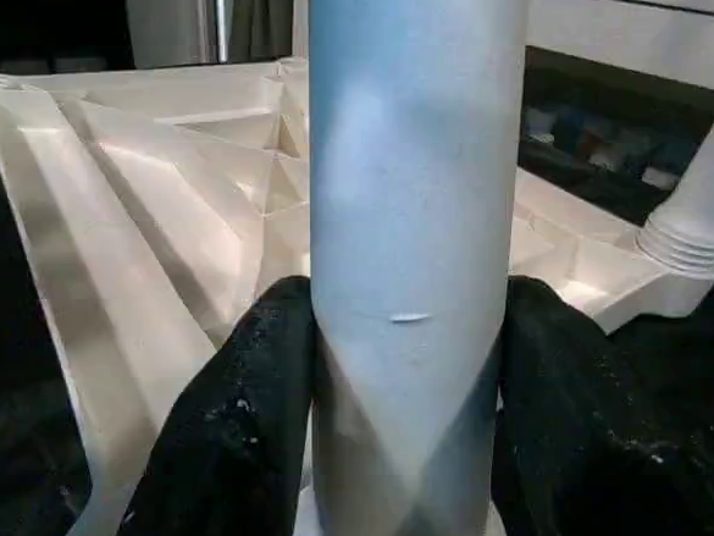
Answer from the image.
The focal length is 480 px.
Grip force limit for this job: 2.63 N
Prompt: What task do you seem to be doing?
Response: Assembling or disassembling white plastic furniture

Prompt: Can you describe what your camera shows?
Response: Two black gripper fingers hold a smooth pale cylinder upright in front of a white, ribbed plastic structure, with another white post at the right and a dark background.

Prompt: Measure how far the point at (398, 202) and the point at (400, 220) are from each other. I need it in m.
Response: 0.003

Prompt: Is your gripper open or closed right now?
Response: It is closed around a pale cylindrical tube, with a finger on each side.

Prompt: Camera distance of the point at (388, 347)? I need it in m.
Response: 0.084

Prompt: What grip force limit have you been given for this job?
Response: The grip force limit is 2.63 N.

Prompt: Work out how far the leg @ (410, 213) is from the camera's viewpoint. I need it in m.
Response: 0.079

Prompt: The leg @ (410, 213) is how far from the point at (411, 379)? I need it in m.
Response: 0.029

